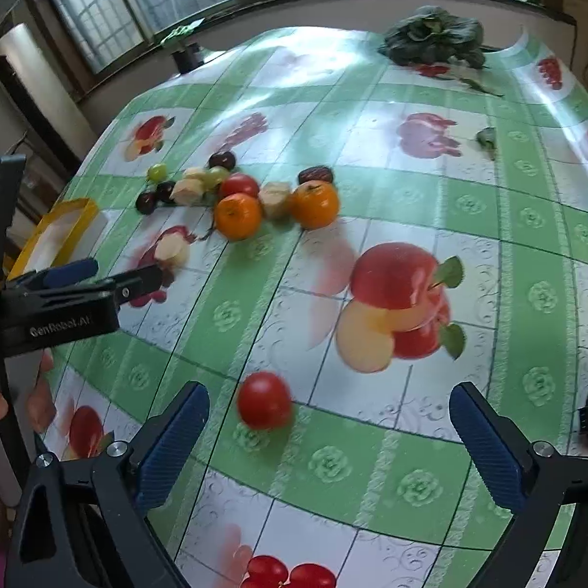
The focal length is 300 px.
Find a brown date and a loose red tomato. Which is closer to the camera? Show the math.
Brown date: at (315, 174), depth ≈ 22.7 cm
Loose red tomato: at (265, 399), depth ≈ 14.5 cm
Compare the depths: 14.5 < 22.7
Closer: loose red tomato
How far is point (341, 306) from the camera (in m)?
0.19
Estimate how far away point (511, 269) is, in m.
0.17
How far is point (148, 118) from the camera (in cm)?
36.6
